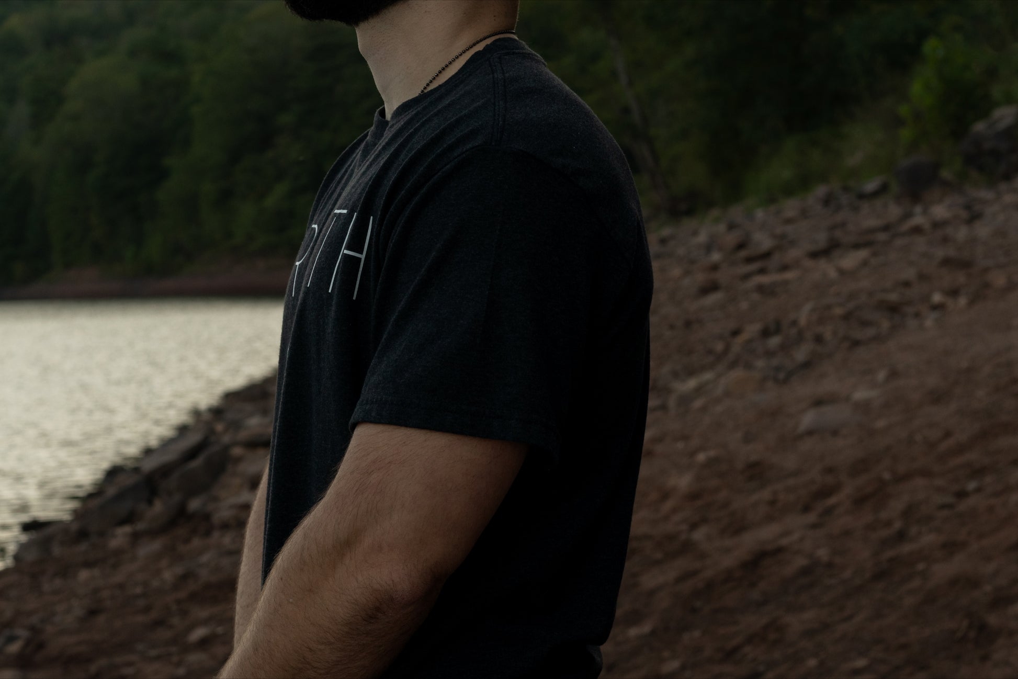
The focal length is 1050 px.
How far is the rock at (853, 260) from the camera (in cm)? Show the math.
Edges: (840, 271), (869, 248)
Physical size ~ 35.7 cm
Size in the image = sqrt((869 - 840)**2 + (271 - 248)**2) = 37 px
Depth = focal length * physical size / size in the image = 1050 * 35.7 / 37 = 1013.1 cm
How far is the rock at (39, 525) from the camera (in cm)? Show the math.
Edges: (20, 525), (55, 523)
Physical size ~ 34.7 cm
Size in the image = sqrt((55 - 20)**2 + (525 - 523)**2) = 35 px
Depth = focal length * physical size / size in the image = 1050 * 34.7 / 35 = 1041.0 cm
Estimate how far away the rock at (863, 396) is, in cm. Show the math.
Edges: (849, 399), (881, 391)
Physical size ~ 19.6 cm
Size in the image = sqrt((881 - 849)**2 + (399 - 391)**2) = 33 px
Depth = focal length * physical size / size in the image = 1050 * 19.6 / 33 = 623.6 cm
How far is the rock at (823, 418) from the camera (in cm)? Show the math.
Edges: (797, 427), (857, 417)
Physical size ~ 34.8 cm
Size in the image = sqrt((857 - 797)**2 + (427 - 417)**2) = 61 px
Depth = focal length * physical size / size in the image = 1050 * 34.8 / 61 = 599.0 cm
